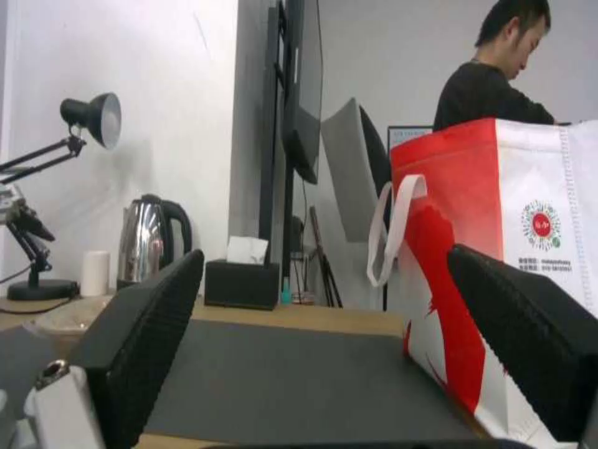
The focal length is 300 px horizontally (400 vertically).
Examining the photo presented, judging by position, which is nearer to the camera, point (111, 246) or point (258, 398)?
point (258, 398)

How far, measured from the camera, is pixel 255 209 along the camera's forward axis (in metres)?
1.226

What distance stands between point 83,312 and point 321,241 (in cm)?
278.0

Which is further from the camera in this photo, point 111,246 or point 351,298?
point 351,298

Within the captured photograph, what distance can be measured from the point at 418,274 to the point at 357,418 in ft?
0.547

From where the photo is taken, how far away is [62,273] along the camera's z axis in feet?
3.433

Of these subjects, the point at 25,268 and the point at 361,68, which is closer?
the point at 25,268

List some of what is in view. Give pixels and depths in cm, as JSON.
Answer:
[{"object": "takeout bag", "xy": [517, 249], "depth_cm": 33.4}]

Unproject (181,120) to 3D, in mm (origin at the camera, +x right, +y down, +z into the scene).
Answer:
(-391, -257, 1001)

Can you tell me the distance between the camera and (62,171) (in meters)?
1.053

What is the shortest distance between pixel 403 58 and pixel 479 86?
2269 millimetres

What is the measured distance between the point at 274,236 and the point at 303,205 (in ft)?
6.263

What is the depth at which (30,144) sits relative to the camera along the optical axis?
3.510 ft

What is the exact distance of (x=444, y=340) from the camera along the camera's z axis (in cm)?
38.8

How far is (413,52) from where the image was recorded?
3.133 meters

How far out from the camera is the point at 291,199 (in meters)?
1.605

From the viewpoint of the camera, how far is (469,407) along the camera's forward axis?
0.362 meters

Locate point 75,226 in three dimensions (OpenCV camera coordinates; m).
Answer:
(-0.776, 0.005, 1.044)
